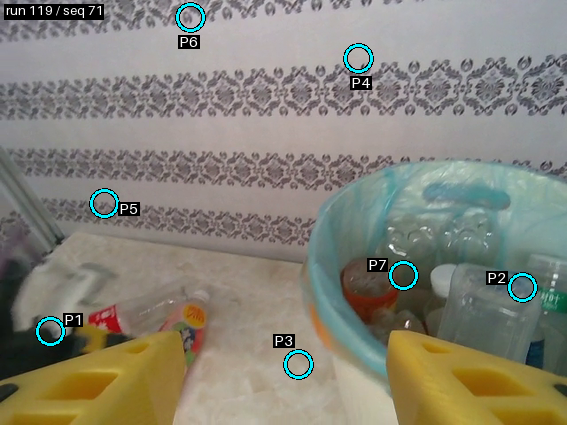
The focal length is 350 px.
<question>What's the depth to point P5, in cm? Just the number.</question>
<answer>77.7</answer>
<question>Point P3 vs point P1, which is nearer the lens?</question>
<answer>point P1</answer>
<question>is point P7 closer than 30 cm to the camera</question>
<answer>No</answer>
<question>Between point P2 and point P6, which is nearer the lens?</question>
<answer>point P2</answer>
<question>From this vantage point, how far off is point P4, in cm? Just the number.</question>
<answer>44.4</answer>
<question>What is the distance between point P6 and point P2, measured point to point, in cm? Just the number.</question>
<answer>49.2</answer>
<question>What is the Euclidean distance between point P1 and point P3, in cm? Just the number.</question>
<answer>33.8</answer>
